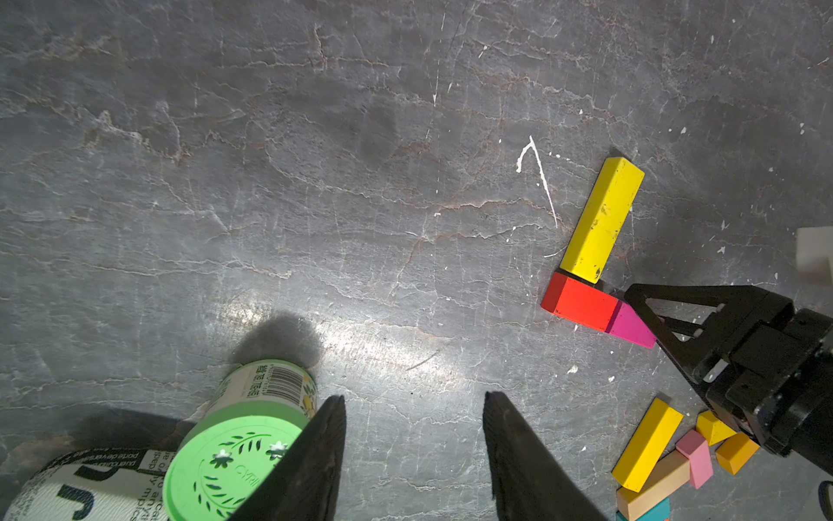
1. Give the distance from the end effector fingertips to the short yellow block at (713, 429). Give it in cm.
42.4 centimeters
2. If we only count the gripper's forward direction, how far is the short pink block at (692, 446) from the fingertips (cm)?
13.4 centimeters
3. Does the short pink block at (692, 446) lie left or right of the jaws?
right
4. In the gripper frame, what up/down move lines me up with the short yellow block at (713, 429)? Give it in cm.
down: 22.5 centimeters
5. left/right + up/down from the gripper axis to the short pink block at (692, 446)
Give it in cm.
right: 30.9 centimeters; down: 24.0 centimeters
